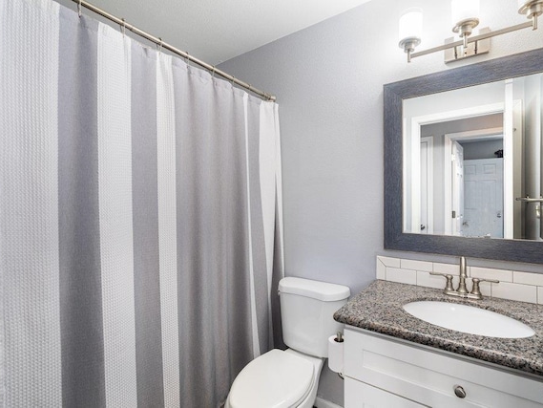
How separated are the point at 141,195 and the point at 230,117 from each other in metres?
0.65

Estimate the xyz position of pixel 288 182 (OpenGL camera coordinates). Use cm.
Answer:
(11, 14, -183)

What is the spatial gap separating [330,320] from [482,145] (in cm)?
111

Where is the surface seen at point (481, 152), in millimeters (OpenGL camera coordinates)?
(937, 230, -1223)

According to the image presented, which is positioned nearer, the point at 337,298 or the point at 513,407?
the point at 513,407

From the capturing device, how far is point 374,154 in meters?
1.49

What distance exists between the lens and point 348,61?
1560mm

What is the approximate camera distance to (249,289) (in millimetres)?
1614

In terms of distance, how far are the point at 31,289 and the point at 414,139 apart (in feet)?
5.39

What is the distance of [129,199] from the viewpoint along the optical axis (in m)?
1.11

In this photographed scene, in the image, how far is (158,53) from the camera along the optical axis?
121 centimetres

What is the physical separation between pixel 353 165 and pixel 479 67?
0.70 metres

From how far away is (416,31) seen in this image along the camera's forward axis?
1.23 metres

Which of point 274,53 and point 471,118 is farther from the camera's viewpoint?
point 274,53

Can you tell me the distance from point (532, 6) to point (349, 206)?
1.06 m

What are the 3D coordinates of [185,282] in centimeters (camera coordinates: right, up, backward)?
(-39, -36, -130)

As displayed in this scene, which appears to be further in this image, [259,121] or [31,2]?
[259,121]

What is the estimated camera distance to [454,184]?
1.30 metres

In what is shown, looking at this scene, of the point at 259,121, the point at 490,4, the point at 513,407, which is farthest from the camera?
the point at 259,121

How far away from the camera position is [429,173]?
1354 mm

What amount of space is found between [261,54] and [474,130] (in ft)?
4.60

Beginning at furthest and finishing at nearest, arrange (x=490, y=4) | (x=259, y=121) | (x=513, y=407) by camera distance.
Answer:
(x=259, y=121), (x=490, y=4), (x=513, y=407)

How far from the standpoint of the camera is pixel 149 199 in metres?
1.17
